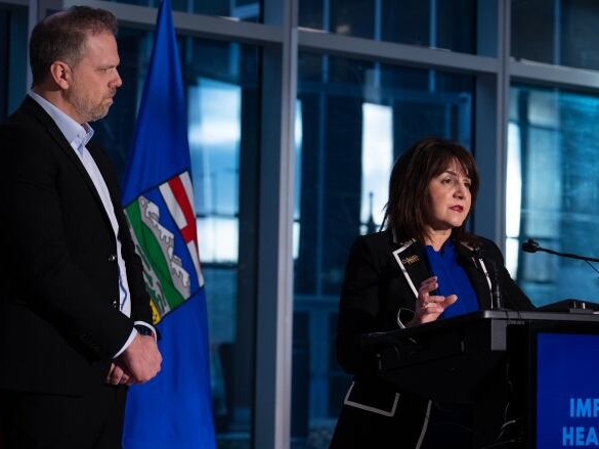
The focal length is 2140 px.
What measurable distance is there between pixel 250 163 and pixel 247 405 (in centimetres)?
116

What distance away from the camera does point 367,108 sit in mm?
10879

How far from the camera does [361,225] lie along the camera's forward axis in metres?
10.8

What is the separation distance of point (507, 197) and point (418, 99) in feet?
2.52

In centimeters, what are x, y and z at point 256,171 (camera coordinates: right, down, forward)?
(-21, -26, 1026)

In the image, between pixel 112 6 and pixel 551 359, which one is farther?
pixel 112 6

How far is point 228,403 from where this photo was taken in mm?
10019

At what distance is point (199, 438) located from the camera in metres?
7.64

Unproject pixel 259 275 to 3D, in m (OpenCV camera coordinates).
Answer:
(-0.19, 0.24, 10.10)

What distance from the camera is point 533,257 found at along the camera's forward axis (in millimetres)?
11601

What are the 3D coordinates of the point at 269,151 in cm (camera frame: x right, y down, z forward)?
(-14, -34, 1011)

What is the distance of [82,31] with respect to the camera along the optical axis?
4588mm

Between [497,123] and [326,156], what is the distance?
3.40 feet

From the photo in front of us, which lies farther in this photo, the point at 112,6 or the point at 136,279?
the point at 112,6

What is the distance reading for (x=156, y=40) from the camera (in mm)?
8083

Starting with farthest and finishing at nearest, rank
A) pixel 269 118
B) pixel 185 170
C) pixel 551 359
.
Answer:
pixel 269 118, pixel 185 170, pixel 551 359

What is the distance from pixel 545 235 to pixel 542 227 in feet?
0.18

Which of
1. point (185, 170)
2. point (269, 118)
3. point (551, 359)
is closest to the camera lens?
point (551, 359)

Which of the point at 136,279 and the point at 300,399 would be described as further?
the point at 300,399

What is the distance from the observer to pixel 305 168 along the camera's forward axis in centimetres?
1055

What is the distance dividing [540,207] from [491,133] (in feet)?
2.28

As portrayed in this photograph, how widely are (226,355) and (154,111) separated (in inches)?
90.9

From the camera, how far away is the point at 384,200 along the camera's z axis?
10.9 meters
